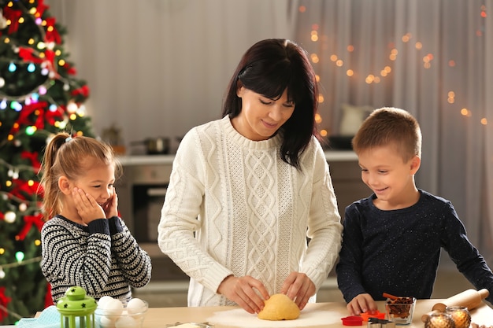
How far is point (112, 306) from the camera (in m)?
2.257
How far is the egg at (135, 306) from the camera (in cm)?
227.3
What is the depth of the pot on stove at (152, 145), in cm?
558.0
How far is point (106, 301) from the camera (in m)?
2.271
